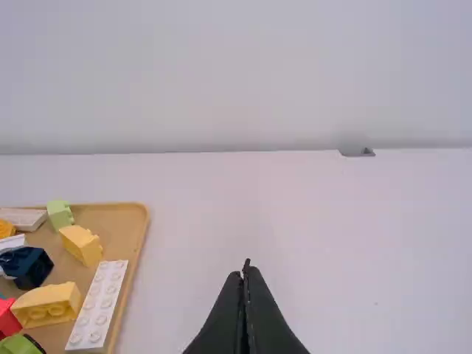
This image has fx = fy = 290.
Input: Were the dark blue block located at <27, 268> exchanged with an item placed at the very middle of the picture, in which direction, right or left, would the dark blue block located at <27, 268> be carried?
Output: Right.
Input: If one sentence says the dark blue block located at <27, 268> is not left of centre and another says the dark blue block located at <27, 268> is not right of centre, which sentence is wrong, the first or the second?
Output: The first.
